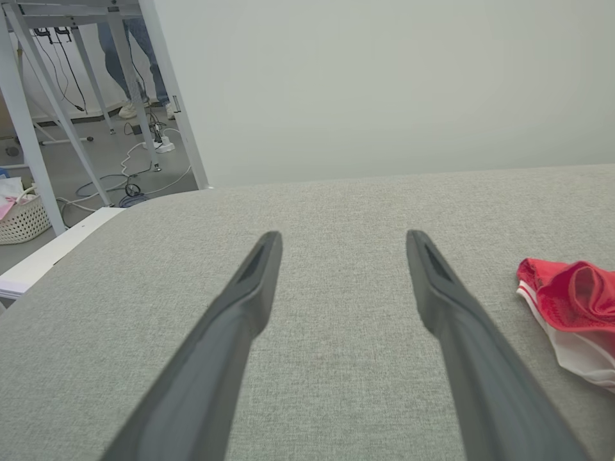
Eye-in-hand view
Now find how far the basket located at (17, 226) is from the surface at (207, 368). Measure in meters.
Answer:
Roughly 1.485 m.
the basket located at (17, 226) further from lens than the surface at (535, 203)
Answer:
Yes.
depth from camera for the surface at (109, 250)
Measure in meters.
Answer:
Roughly 0.390 m.
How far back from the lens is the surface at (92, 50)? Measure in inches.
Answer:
Roughly 91.9 in.
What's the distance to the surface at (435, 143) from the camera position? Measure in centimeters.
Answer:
Roughly 66.8 cm.
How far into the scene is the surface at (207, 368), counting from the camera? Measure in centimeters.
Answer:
Roughly 6.3 cm.
